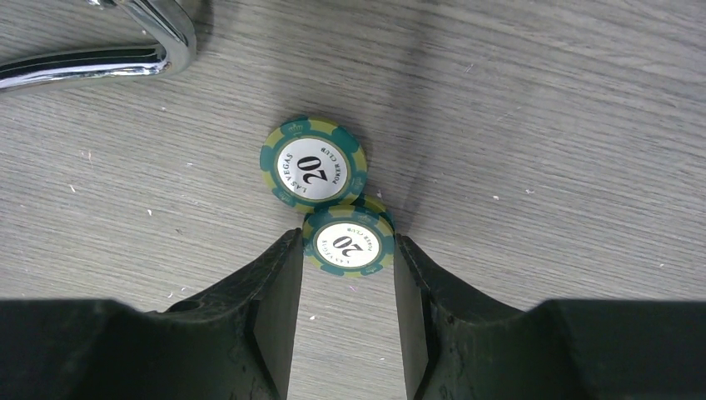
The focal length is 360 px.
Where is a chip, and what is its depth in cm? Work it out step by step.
Position in the image: (312, 156)
Endpoints: (262, 173), (363, 152)
Size in the image = √((363 - 262)² + (173 - 152)²) = 103 px
Actual size ≈ 4.0 cm
Distance from the camera = focal length × actual size / size in the image = 360 × 4.0 / 103 = 14.0 cm
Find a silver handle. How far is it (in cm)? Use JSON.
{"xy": [79, 68], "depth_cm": 11.6}
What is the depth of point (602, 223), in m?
0.141
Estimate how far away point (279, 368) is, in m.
0.104
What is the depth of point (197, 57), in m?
0.121
